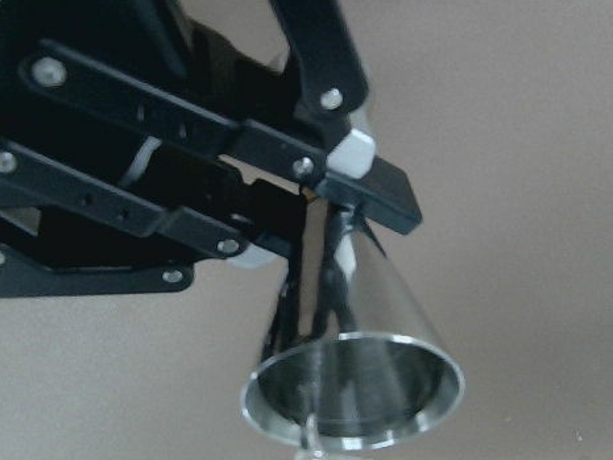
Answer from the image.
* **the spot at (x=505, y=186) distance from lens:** 33.7 cm.
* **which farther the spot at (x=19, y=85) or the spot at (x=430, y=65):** The spot at (x=430, y=65).
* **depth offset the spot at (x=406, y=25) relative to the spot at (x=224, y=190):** 14.4 cm.
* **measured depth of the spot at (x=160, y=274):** 15.6 cm.
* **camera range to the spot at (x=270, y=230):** 15.7 cm.
